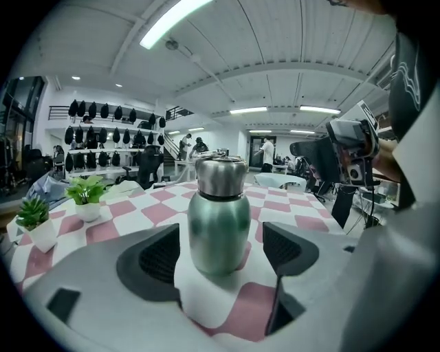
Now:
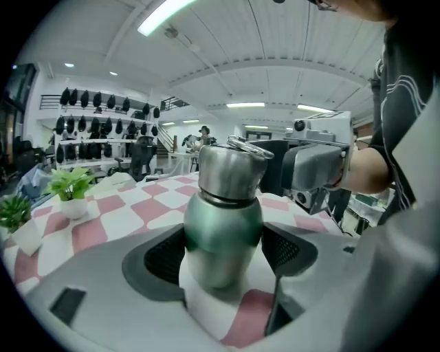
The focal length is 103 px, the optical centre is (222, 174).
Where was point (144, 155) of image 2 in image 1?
[151, 164]
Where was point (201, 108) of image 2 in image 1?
[205, 116]
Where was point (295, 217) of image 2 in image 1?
[297, 217]
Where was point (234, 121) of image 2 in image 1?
[238, 127]
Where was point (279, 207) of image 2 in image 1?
[281, 209]
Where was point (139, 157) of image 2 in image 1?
[147, 165]
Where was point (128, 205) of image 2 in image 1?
[138, 209]
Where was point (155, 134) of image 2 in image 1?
[161, 143]
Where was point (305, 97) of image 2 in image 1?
[307, 98]
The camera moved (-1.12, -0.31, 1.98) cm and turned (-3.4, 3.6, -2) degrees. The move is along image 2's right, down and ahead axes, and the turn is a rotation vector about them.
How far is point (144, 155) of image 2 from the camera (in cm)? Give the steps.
Same point in image 1: (151, 164)
Lens distortion: too large to triangulate
Estimated depth ~ 144.2 cm
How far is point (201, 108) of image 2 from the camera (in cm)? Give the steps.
Same point in image 1: (205, 116)
Lens distortion: too large to triangulate
Estimated depth ~ 394.0 cm
